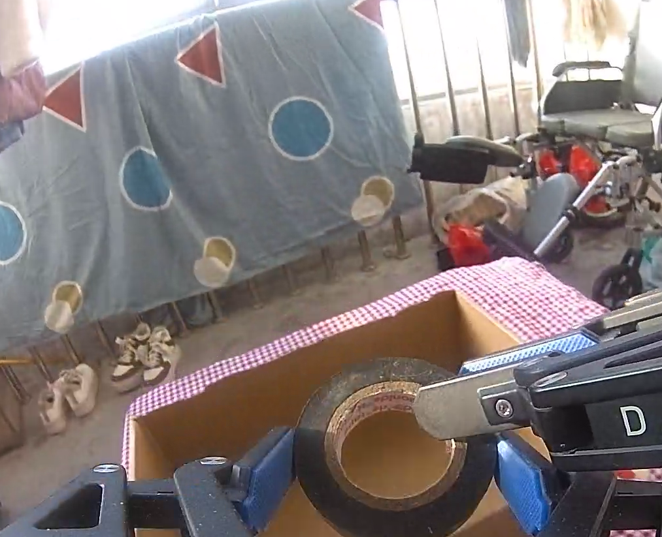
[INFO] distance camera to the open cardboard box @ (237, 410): 1.3 feet.
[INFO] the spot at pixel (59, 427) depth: 4.4 feet.
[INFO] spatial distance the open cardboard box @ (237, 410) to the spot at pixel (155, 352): 3.8 feet.
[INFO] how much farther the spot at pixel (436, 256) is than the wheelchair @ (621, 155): 2.4 feet.
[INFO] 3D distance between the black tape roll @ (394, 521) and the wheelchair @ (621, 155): 3.9 feet.
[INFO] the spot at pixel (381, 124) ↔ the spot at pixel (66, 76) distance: 3.4 feet.
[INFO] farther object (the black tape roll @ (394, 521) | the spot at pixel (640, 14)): The spot at pixel (640, 14).
